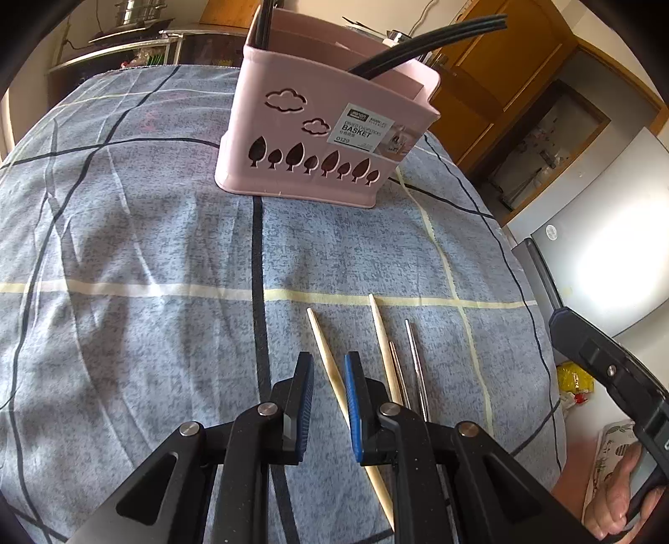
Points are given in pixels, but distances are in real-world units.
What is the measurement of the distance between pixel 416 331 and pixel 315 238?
3.83 inches

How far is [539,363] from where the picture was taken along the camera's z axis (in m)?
0.234

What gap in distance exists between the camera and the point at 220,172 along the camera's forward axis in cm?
16.8

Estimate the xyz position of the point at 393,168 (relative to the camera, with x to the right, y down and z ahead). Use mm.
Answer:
(52, -104, 193)

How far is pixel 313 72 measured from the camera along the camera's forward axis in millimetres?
105

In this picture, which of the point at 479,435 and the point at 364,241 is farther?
the point at 364,241

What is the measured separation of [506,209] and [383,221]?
3868mm

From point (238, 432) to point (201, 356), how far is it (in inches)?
2.39

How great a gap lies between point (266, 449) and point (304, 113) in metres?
0.173

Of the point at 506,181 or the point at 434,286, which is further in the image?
the point at 506,181

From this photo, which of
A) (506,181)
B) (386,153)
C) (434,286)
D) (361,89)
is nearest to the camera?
(361,89)

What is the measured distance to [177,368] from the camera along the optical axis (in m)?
0.105

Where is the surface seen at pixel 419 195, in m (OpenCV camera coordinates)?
(0.104, -0.115, 0.277)

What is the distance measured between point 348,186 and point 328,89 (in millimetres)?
92

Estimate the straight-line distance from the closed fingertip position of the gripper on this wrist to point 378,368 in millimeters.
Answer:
37

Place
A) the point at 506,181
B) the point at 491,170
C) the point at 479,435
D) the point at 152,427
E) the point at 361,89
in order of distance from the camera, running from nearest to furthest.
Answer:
the point at 479,435
the point at 152,427
the point at 361,89
the point at 491,170
the point at 506,181

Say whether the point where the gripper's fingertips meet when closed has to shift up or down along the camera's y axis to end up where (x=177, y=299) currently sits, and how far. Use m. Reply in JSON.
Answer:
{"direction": "up", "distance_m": 0.031}

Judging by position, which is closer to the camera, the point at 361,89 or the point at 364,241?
the point at 361,89

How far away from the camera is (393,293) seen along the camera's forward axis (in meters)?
0.184

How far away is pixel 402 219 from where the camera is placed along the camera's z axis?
9.07 inches

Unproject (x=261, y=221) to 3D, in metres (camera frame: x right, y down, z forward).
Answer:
(-0.047, -0.048, 0.166)

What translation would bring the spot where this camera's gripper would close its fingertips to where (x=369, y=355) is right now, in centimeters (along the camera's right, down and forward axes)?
(2.3, 0.3, 2.2)

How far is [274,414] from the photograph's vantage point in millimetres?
76

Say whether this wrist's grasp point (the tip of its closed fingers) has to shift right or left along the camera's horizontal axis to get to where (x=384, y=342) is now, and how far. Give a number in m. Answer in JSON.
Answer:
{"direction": "right", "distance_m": 0.033}

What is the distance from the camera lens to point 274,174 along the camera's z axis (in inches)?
6.81

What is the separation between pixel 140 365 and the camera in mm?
96

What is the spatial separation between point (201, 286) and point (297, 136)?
11.4 cm
